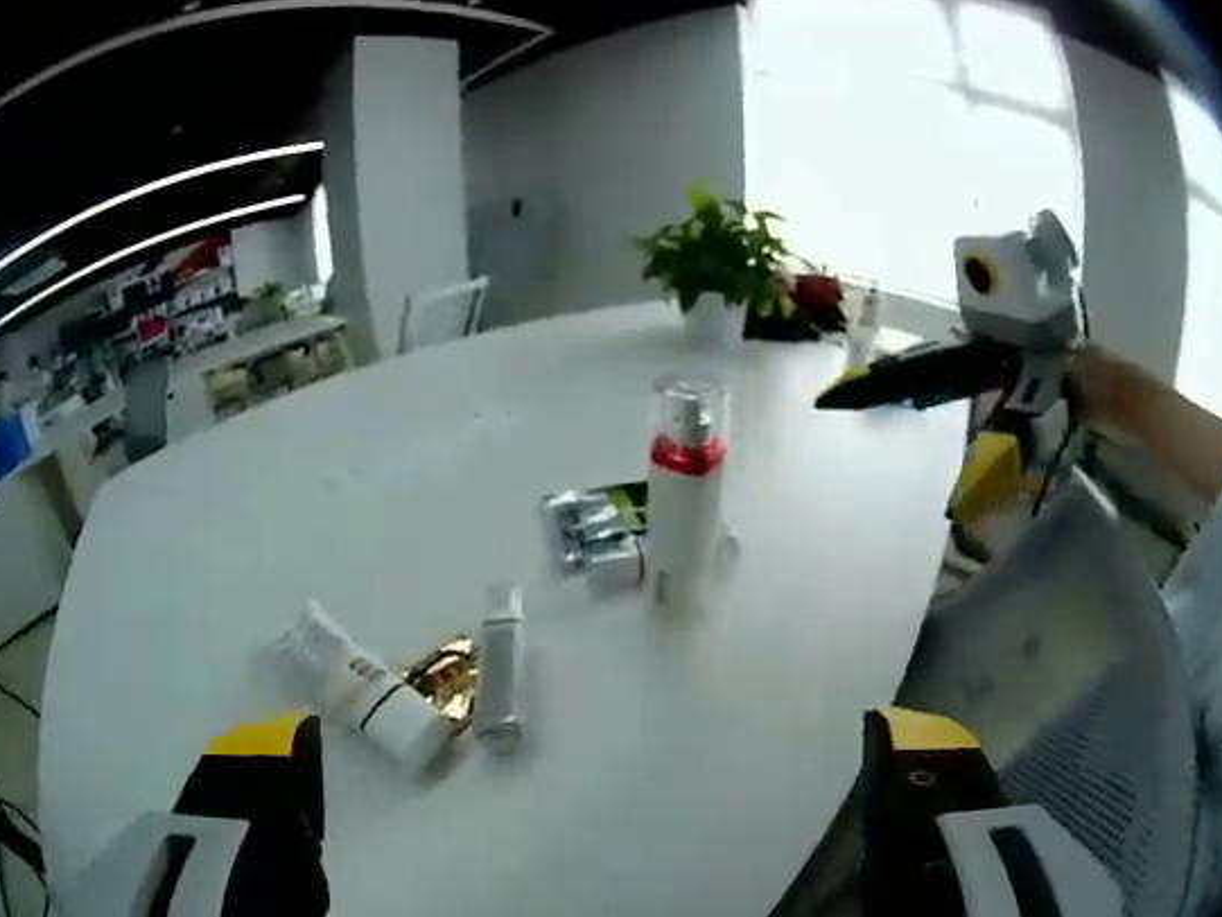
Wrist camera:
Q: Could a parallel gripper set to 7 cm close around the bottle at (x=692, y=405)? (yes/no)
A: yes
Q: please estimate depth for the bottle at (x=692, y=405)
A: 25.0 cm
